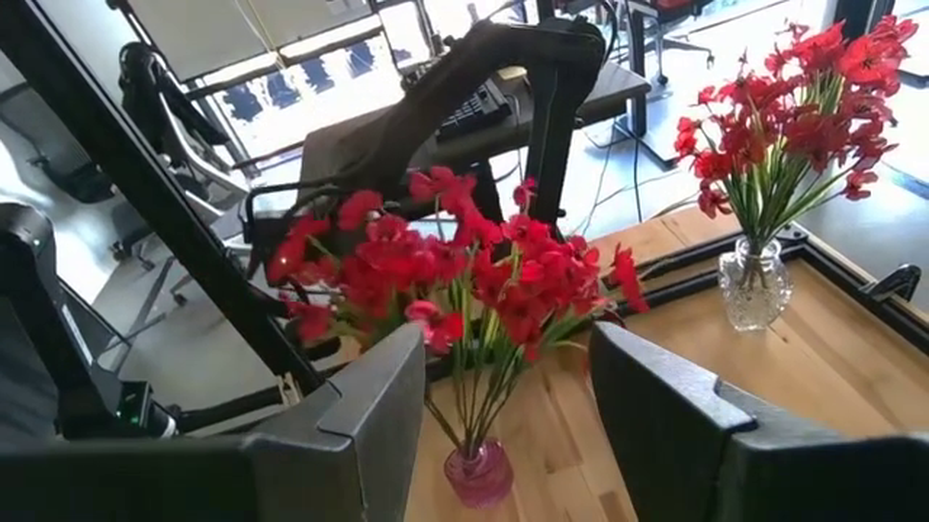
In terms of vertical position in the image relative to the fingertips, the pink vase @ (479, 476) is further down.
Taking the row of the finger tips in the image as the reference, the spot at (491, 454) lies below it.
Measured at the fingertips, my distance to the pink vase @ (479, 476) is 43.9cm.
